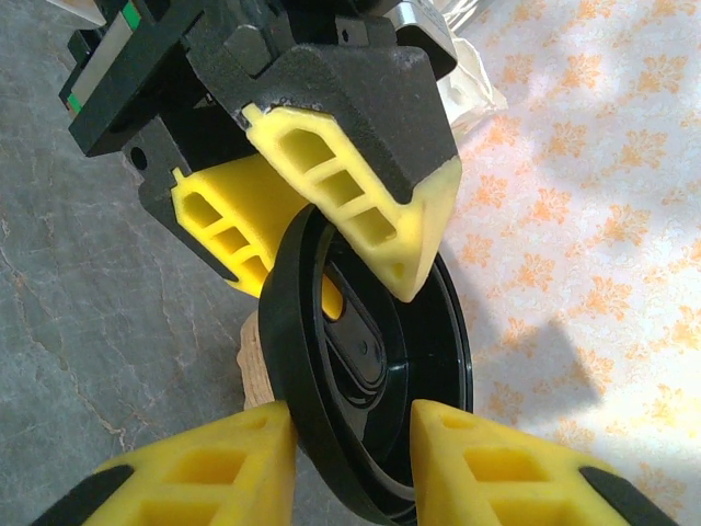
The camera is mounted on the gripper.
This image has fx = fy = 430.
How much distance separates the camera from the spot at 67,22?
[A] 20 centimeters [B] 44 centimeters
[B]
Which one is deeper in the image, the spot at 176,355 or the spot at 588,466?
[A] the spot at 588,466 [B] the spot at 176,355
[B]
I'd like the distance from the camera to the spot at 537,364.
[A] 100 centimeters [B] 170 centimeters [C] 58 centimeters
[C]
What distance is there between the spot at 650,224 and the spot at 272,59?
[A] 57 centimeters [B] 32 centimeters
[A]
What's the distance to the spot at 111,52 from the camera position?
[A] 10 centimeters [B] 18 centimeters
[A]
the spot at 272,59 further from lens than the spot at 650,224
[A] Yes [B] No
[B]
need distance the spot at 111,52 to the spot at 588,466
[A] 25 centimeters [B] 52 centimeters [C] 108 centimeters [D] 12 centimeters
[D]
